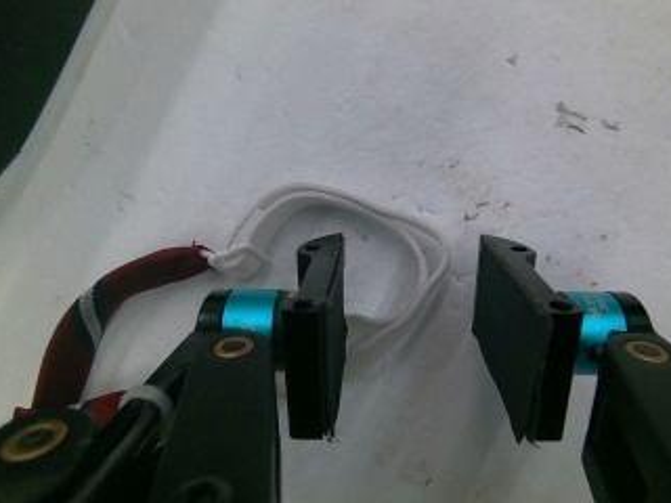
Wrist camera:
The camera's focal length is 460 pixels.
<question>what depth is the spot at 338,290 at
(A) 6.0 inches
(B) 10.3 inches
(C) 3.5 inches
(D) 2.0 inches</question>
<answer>C</answer>
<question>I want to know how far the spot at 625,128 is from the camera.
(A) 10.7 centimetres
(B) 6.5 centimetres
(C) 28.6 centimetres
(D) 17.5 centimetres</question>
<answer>A</answer>
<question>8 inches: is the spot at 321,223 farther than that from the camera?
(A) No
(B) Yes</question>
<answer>A</answer>
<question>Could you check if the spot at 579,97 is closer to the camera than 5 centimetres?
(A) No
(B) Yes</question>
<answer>A</answer>
